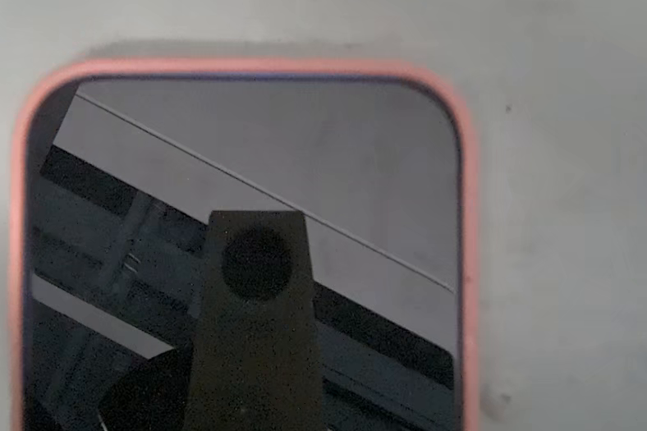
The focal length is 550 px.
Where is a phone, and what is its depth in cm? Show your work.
Location: (241, 374)
Endpoints: (13, 411), (472, 411)
Size in the image = 472 - 13 = 459 px
Actual size ~ 7.5 cm
Distance = focal length * actual size / size in the image = 550 * 7.5 / 459 = 9.0 cm
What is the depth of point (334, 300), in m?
0.09
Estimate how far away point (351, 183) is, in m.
0.09
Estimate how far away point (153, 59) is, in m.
0.09
